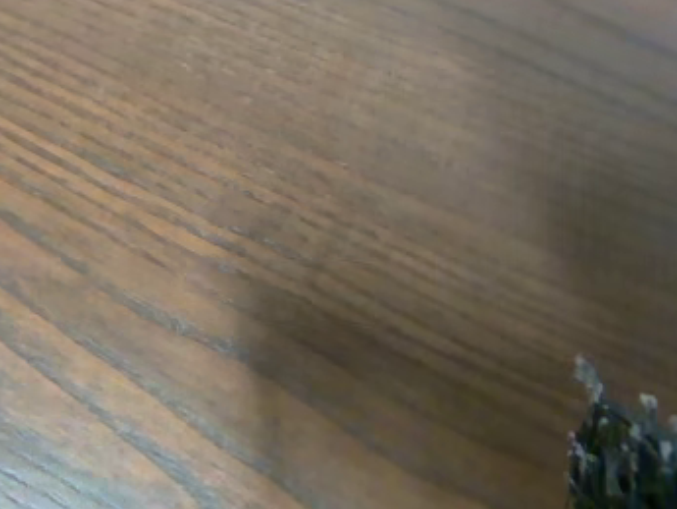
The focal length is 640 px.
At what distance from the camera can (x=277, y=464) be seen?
0.627 ft

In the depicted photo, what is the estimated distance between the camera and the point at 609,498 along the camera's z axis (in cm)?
8.9

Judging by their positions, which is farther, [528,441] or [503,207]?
[503,207]

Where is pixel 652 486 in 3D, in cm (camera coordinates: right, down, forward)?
(3.6, 2.7, 8.1)

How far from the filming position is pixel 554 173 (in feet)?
0.76

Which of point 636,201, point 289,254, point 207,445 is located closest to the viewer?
point 207,445

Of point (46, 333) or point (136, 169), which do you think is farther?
point (136, 169)

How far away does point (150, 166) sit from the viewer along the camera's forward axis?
0.22 metres

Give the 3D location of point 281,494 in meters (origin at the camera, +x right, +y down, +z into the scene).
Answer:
(-0.017, 0.070, 0.189)

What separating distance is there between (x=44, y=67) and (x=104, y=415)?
5.15 inches

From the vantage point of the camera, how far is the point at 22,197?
20.7 centimetres

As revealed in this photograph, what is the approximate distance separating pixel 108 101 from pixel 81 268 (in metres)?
0.06

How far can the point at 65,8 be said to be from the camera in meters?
0.23

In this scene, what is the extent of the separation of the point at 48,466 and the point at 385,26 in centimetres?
19.4

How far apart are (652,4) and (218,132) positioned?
175 mm

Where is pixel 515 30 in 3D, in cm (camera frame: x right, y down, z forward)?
(6.6, -8.5, 25.0)

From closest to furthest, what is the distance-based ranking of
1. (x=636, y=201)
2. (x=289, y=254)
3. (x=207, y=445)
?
(x=207, y=445), (x=289, y=254), (x=636, y=201)

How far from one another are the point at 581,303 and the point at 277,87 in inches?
4.98

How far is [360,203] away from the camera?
0.725ft

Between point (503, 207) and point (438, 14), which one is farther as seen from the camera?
point (438, 14)

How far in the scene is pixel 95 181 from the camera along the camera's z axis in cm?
21.2

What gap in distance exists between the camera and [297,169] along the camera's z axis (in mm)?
222
